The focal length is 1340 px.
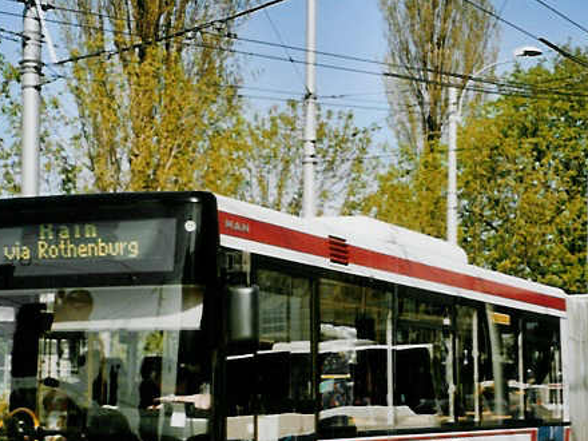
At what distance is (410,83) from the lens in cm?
3544

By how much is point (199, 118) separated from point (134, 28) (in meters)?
3.44

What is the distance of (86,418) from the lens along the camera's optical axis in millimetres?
8111

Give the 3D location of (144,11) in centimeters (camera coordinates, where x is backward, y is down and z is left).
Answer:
(-2640, -407, 290)

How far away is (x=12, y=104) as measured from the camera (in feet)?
71.4

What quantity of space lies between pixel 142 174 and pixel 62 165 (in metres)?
1.54

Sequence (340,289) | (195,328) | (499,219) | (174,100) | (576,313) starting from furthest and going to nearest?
1. (499,219)
2. (174,100)
3. (576,313)
4. (340,289)
5. (195,328)

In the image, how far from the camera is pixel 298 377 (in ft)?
30.4

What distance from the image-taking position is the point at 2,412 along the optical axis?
328 inches

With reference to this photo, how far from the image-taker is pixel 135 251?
8.24 metres

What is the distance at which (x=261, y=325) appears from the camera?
8881mm

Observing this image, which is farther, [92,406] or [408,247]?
[408,247]

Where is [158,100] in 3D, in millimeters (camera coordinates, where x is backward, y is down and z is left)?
(-23327, -2061, 2341)

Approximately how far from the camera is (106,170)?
2338cm

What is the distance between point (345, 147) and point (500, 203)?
6719mm

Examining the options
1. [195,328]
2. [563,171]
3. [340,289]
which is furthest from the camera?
[563,171]

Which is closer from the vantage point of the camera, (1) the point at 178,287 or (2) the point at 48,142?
(1) the point at 178,287

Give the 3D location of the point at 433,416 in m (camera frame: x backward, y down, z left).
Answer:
(-11.72, 1.72, -1.23)

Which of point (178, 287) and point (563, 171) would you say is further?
point (563, 171)

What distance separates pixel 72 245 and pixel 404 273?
12.7ft

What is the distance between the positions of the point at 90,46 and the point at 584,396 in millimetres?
11777

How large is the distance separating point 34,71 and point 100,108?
7.88 m

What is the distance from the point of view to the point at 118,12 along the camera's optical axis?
26302 mm
